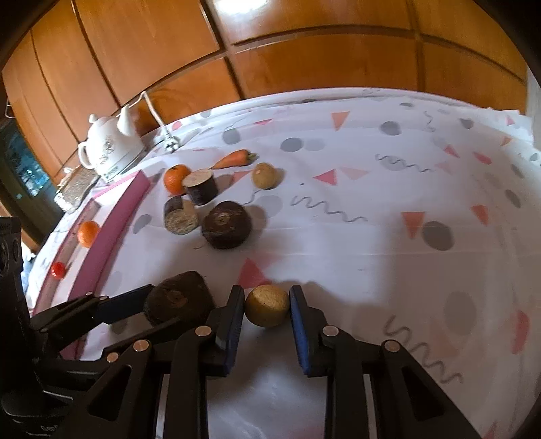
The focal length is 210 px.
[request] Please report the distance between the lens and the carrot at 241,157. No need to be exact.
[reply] about 24 cm
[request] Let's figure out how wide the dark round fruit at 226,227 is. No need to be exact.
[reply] about 4 cm
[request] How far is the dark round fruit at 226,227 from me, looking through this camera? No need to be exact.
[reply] about 16 cm
